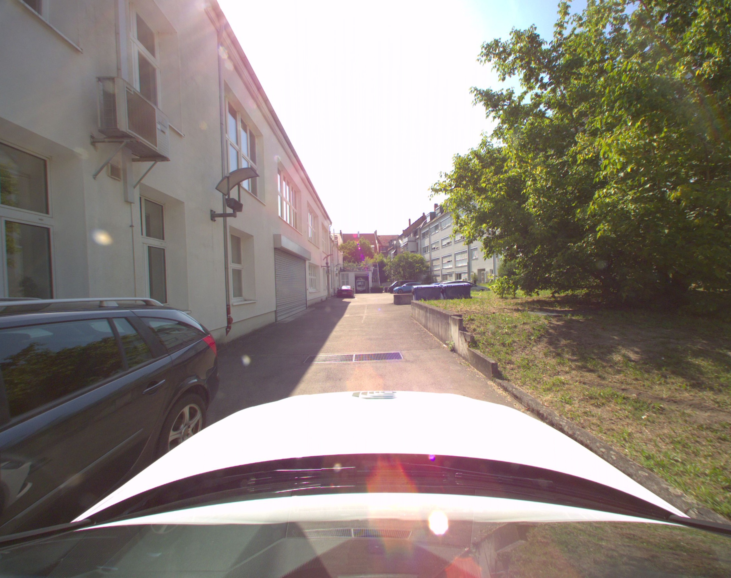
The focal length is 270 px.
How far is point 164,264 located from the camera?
5.69 metres

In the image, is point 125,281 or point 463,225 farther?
point 463,225

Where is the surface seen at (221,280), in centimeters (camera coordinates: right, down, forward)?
(-389, -18, 713)

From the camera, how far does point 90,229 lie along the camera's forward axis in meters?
3.76

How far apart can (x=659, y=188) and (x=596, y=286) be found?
3163mm

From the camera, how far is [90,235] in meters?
3.74

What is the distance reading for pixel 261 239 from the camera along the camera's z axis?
34.2 feet

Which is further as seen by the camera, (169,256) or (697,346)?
(169,256)

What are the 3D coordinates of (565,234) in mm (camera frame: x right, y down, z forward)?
(4404, -1169, 6179)

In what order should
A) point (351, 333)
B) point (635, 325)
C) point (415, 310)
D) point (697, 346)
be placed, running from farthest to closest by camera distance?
point (415, 310) → point (351, 333) → point (635, 325) → point (697, 346)

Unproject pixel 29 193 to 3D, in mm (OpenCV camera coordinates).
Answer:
(-4684, -1271, 3751)

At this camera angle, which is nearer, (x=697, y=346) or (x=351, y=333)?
(x=697, y=346)

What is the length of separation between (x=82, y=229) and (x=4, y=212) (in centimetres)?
64

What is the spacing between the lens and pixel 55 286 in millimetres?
3629

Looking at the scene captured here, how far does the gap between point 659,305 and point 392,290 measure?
1422 inches

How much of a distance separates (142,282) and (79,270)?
865 millimetres

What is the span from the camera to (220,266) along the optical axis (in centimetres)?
710

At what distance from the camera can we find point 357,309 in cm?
1669

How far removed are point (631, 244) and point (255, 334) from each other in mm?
9870

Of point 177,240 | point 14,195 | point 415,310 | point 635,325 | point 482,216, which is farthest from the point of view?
point 415,310

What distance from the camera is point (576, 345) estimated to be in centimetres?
434

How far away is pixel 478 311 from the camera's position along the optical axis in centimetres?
665

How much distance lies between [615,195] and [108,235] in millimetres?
7759
